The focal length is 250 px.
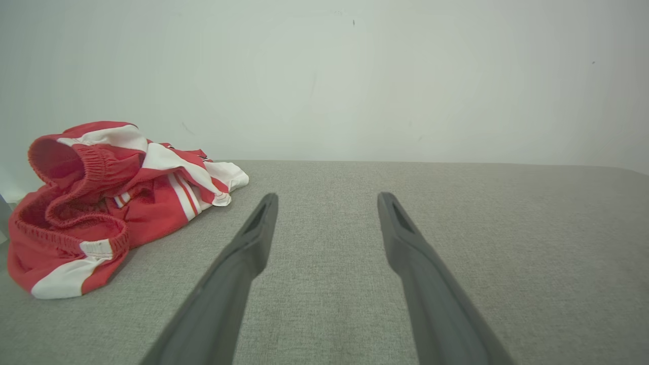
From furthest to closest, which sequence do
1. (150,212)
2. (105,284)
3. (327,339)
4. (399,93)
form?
(399,93), (150,212), (105,284), (327,339)

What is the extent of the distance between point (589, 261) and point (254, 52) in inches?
26.11

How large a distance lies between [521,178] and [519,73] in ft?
1.036

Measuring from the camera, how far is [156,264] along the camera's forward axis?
253 millimetres

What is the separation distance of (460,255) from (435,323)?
0.230 meters

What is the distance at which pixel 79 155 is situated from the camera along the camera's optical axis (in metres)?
0.229

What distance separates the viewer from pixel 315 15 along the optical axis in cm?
51.0

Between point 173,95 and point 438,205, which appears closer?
point 438,205

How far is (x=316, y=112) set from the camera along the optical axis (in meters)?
0.611

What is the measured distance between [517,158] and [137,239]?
0.847 metres

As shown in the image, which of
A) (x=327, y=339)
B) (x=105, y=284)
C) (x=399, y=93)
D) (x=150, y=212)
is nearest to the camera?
(x=327, y=339)

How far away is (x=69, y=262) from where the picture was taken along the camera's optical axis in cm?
22.4

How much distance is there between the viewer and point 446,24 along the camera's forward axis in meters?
0.513

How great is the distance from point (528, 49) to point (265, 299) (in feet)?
2.417

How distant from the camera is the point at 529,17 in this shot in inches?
19.69

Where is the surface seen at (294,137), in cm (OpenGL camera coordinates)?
(-7.8, 14.9, -64.2)

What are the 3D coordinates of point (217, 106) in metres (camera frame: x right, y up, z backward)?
(-0.265, 0.220, -0.606)

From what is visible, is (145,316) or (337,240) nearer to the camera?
(145,316)

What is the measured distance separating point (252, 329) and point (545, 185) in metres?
0.482

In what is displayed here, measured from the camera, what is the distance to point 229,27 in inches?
20.57

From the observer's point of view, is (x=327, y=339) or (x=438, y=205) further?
(x=438, y=205)

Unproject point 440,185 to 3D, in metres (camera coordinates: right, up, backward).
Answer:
(0.183, 0.015, -0.386)

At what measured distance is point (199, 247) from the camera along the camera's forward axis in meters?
0.274
